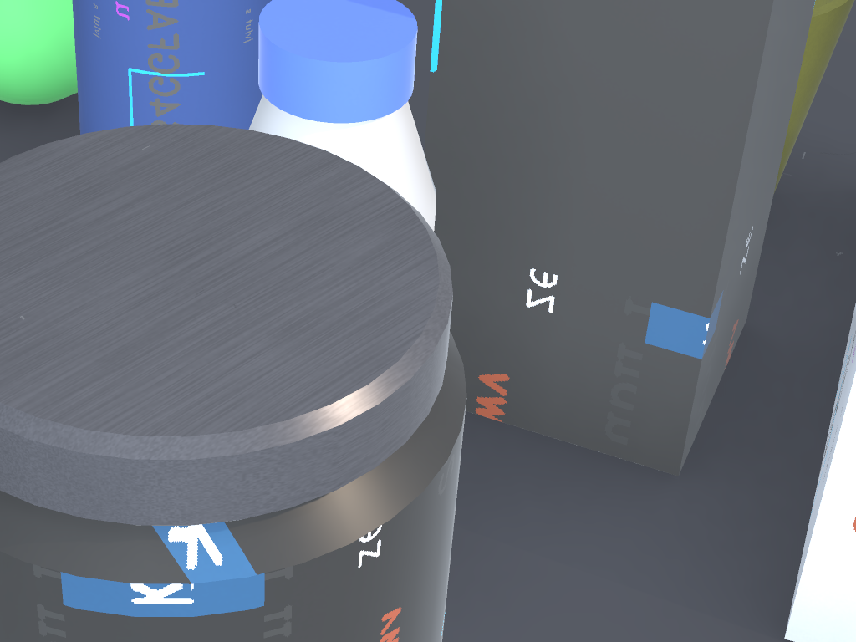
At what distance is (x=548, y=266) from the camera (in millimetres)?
417

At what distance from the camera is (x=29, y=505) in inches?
9.15

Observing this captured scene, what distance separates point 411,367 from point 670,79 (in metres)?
0.160

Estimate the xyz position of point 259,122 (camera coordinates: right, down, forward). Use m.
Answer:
(-0.033, -0.038, 0.353)

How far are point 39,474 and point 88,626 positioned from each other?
0.075ft

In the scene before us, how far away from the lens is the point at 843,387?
41.7 centimetres

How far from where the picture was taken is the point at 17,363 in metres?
0.231

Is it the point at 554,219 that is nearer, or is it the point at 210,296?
the point at 210,296

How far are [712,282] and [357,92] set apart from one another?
0.105m

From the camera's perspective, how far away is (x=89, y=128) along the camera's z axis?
0.478 m

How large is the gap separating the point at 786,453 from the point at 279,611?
23.5cm

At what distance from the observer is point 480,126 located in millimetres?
402

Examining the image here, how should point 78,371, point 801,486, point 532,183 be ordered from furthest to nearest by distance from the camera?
point 801,486
point 532,183
point 78,371

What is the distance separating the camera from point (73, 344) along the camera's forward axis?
0.234 metres

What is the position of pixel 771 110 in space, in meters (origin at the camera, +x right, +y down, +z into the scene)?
(0.077, -0.047, 0.408)

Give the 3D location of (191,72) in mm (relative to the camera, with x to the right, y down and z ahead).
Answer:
(-59, -62, 455)

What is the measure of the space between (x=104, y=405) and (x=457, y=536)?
201 mm

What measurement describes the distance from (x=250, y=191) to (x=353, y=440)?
50mm

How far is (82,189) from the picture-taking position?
26.3 cm

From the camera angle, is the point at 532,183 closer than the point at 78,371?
No

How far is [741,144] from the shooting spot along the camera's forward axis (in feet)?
1.248

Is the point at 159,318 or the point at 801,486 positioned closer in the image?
the point at 159,318

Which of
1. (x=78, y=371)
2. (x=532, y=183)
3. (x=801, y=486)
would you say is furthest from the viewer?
(x=801, y=486)
